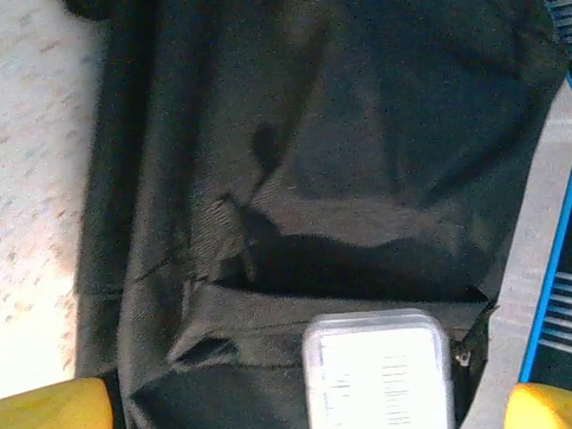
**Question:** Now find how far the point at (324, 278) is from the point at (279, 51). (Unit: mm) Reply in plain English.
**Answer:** The vector from the point at (279, 51) to the point at (324, 278) has a length of 101mm.

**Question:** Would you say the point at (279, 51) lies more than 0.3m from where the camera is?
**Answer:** No.

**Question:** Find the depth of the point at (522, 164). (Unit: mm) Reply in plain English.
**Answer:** Looking through the camera, the point at (522, 164) is about 298mm away.

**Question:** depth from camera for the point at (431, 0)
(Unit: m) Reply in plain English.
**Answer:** Measured from the camera, the point at (431, 0) is 0.231m away.

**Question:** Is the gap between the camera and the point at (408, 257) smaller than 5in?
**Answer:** No.

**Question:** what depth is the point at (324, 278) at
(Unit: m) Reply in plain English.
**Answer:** The camera is separated from the point at (324, 278) by 0.215m.

